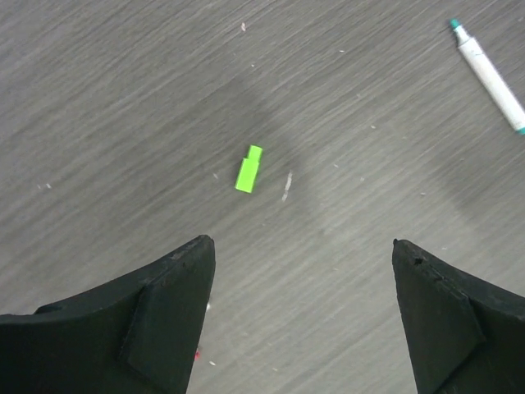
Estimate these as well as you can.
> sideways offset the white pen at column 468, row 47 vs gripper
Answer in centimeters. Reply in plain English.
Seen from the wrist camera, the white pen at column 468, row 47 is offset from the fingertips by 13 centimeters right.
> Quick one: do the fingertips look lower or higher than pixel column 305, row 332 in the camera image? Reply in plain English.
In the camera image, the fingertips appear higher than pixel column 305, row 332.
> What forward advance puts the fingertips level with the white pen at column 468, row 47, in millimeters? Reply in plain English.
In the pointing direction, the distance still to close between the jaws and the white pen at column 468, row 47 is 188 millimeters.
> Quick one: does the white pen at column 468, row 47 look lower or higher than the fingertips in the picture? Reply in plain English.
In the picture, the white pen at column 468, row 47 appears higher than the fingertips.
